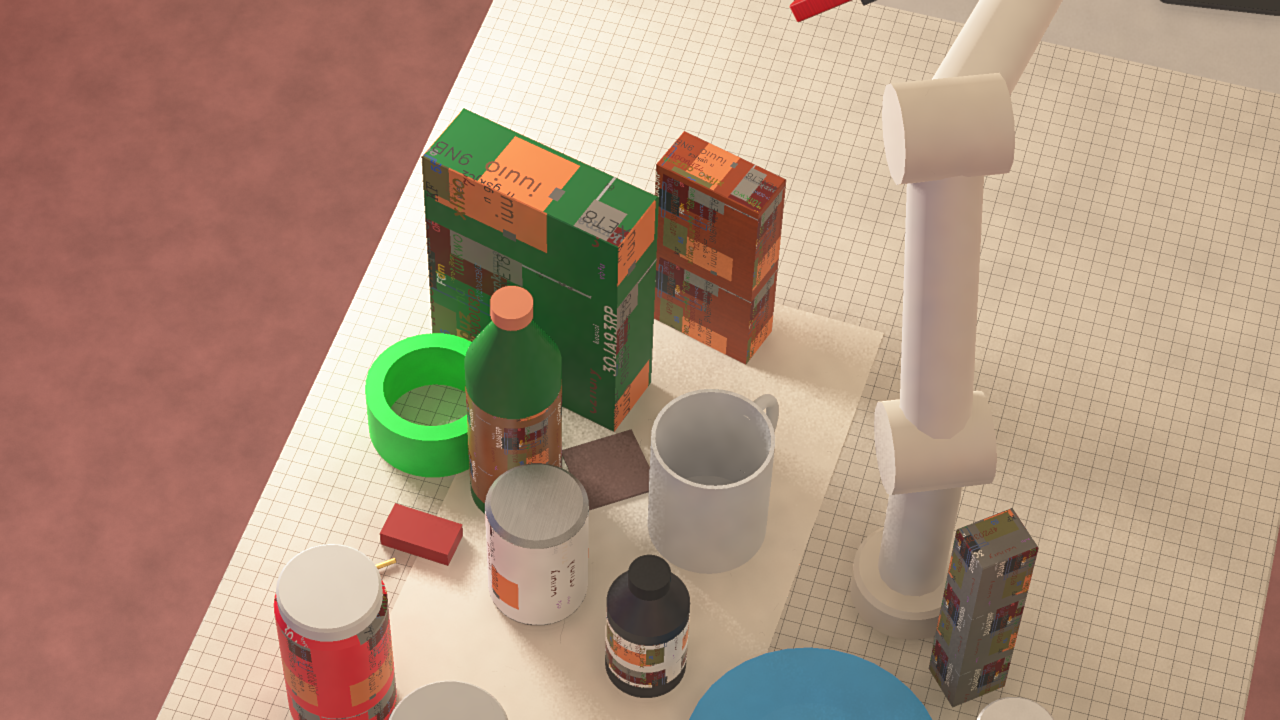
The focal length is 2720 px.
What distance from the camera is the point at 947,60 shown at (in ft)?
5.818

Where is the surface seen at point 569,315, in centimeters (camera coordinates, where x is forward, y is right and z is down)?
(203.3, -5.3, -3.3)

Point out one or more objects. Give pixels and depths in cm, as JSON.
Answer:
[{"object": "block", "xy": [421, 534], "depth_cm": 203.5}, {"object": "box", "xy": [545, 249], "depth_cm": 198.9}]

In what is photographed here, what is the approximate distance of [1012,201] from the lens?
2271mm

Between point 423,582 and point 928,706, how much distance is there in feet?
1.259

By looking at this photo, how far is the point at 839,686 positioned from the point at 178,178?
5.533 feet

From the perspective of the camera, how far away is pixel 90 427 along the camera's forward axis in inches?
125.17

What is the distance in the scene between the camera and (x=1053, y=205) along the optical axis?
227.0cm

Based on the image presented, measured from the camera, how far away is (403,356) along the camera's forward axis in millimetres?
2098

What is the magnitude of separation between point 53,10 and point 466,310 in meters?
1.677

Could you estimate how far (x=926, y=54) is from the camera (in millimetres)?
2374

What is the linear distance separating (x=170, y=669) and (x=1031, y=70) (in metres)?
1.207

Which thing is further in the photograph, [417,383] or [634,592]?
[417,383]

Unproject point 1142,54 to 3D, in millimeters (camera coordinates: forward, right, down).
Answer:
(3268, 603, -367)

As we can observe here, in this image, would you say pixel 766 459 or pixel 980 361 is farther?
pixel 980 361

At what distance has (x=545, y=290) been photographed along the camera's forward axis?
2.027 meters

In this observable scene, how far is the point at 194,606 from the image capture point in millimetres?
3032

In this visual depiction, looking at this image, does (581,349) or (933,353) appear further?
(581,349)
